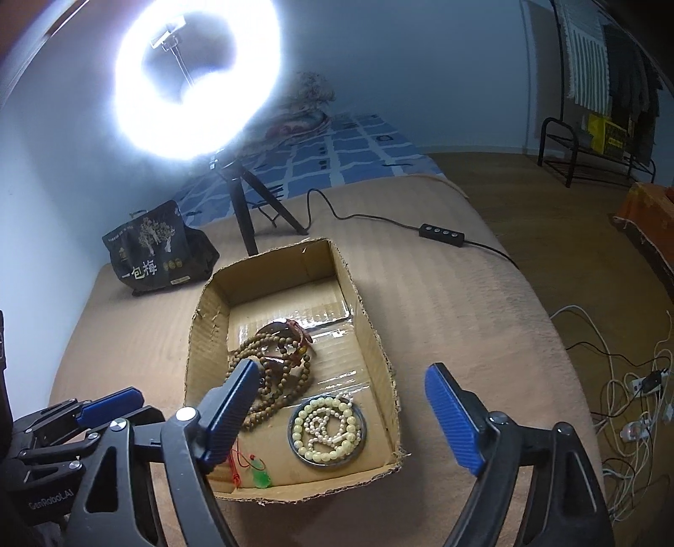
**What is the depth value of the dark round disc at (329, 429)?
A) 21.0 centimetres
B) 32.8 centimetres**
A

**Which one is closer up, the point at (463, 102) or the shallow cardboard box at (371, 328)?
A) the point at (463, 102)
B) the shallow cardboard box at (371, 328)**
B

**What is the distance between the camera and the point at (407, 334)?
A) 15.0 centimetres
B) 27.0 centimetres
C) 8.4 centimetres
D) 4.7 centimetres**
B

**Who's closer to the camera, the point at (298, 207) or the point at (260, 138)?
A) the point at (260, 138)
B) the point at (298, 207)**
B

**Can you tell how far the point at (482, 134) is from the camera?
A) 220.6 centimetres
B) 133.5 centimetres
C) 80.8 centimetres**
B

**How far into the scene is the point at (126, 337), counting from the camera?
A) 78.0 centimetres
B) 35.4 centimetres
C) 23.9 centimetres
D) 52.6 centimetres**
B

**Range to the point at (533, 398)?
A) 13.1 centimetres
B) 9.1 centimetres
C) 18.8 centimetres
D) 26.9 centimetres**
C

